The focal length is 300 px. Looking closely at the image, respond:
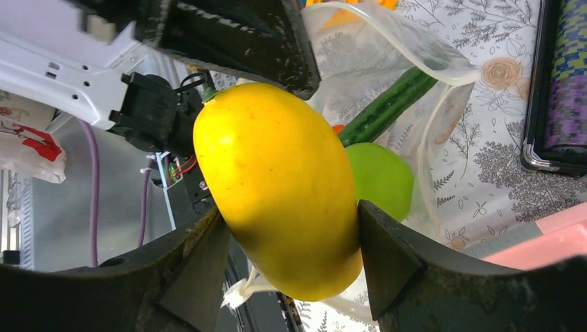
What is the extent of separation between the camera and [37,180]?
0.641 m

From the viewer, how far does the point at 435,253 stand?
0.079 metres

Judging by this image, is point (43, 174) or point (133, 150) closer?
point (133, 150)

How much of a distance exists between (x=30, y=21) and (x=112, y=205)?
0.360 m

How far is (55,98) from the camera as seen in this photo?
1.003ft

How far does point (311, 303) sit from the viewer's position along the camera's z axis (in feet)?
1.156

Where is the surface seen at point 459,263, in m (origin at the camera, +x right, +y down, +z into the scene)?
(0.038, 0.022, 0.069)

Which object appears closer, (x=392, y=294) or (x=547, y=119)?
(x=392, y=294)

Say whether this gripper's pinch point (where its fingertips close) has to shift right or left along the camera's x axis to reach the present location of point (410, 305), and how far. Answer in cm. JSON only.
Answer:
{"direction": "right", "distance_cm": 3.1}

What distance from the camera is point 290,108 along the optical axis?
0.362 feet

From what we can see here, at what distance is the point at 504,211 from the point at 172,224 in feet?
1.432

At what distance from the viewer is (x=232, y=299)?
17.2cm

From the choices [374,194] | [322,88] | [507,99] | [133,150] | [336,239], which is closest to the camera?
[336,239]

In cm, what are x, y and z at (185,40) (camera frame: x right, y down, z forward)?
(-4.8, -5.6, 12.8)

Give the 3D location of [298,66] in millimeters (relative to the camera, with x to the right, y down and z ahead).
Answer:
(1, -49, 143)

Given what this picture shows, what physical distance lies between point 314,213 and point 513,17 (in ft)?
1.282

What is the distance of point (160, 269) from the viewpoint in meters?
0.070

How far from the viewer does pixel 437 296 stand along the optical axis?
63 mm

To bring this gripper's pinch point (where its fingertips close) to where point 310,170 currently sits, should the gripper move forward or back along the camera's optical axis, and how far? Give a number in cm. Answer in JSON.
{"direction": "back", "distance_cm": 3.9}

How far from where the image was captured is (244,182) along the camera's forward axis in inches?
4.14

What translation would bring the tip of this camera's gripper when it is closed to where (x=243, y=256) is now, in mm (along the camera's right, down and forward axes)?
(-70, 98, 252)

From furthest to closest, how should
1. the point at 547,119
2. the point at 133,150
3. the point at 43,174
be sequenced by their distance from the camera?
the point at 43,174
the point at 133,150
the point at 547,119

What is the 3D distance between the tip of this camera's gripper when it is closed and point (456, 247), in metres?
0.240

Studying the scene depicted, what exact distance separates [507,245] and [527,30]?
26.5 cm

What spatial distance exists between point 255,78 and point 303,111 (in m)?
0.047

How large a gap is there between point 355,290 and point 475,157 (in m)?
0.198

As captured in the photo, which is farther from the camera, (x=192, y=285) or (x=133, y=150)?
(x=133, y=150)
